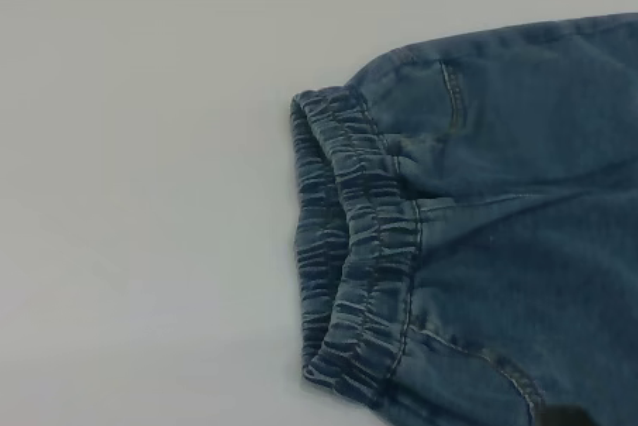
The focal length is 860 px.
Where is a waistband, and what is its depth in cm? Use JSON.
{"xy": [358, 230], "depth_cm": 51.8}
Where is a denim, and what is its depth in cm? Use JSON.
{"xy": [589, 213], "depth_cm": 55.5}
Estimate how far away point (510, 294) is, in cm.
51.3
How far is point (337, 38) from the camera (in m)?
0.653
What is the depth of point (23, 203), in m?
0.527
